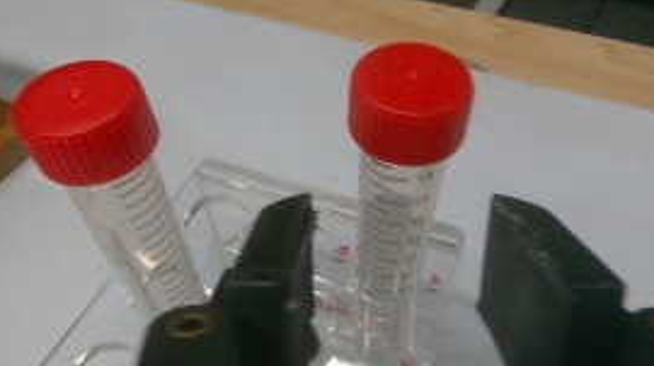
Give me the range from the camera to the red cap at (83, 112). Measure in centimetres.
8.3
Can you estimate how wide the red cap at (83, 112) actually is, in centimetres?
2.0
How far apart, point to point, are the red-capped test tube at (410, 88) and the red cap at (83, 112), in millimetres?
52
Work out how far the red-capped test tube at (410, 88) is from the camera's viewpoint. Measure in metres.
0.084
